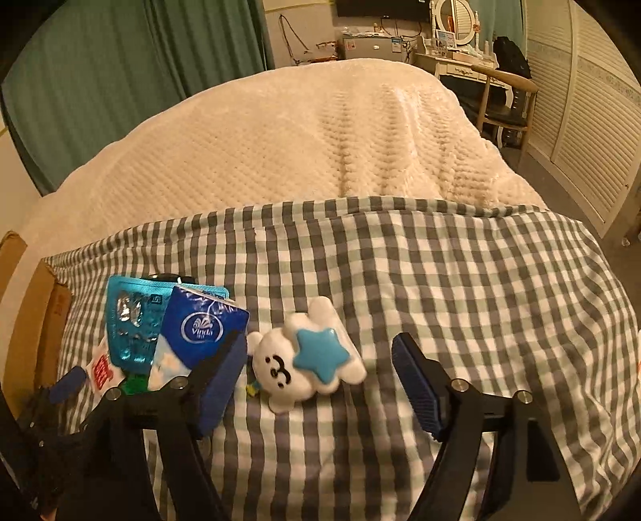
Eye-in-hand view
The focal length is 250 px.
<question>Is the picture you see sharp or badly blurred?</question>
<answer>Fairly sharp</answer>
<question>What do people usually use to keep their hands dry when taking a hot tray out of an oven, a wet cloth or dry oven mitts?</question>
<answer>Dry oven mitts</answer>
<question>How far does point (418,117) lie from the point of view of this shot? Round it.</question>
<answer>0.27 meters</answer>
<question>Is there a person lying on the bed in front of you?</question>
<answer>No, nobody is there.</answer>
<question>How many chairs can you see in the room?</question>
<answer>There is one chair.</answer>
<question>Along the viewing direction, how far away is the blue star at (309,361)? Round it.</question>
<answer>0.12 meters</answer>
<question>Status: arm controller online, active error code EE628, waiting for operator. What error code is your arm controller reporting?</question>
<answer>EE628</answer>
